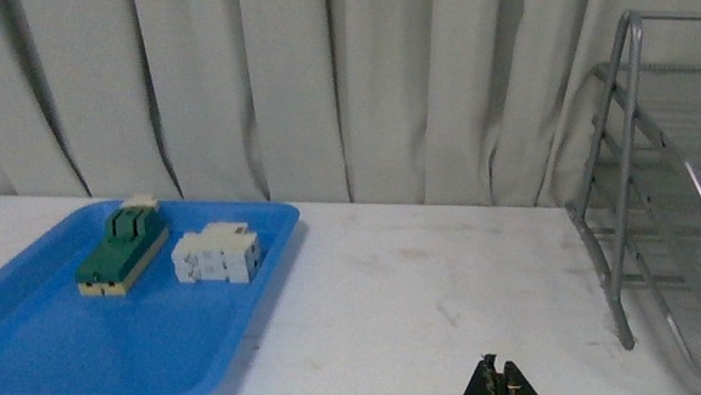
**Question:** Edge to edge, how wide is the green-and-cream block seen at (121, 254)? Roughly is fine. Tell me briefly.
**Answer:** Looks like 55 mm.

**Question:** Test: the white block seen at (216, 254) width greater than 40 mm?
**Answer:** Yes.

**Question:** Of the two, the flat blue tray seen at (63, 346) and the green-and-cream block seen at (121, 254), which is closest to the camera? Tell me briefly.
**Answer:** Going with the flat blue tray.

